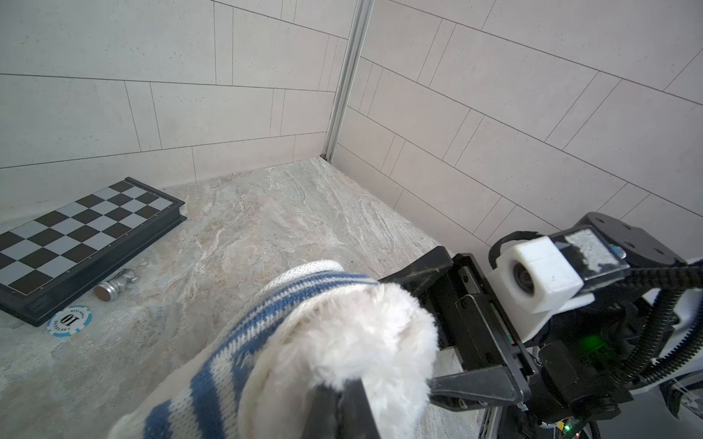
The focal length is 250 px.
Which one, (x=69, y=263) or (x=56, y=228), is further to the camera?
(x=56, y=228)

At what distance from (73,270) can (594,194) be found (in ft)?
3.06

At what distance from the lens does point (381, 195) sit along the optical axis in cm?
84.6

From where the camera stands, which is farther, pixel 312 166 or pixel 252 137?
pixel 312 166

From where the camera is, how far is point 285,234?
54.8cm

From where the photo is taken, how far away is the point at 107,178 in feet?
1.57

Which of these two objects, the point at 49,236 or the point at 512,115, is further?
the point at 512,115

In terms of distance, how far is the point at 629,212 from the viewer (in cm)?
50.1

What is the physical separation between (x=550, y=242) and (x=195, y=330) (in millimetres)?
414

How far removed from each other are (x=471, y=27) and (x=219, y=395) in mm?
769

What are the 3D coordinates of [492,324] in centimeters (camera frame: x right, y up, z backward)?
(11.6, -6.5, -18.6)

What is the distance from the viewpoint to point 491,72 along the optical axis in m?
0.57

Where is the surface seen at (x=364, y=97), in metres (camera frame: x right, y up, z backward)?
(0.077, 0.402, -0.774)

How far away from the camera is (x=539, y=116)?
539 mm

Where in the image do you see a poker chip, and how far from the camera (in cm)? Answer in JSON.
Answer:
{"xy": [70, 321], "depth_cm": 31.8}

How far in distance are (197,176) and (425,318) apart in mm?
655

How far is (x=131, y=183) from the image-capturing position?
472 millimetres

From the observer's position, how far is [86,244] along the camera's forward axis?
0.36m
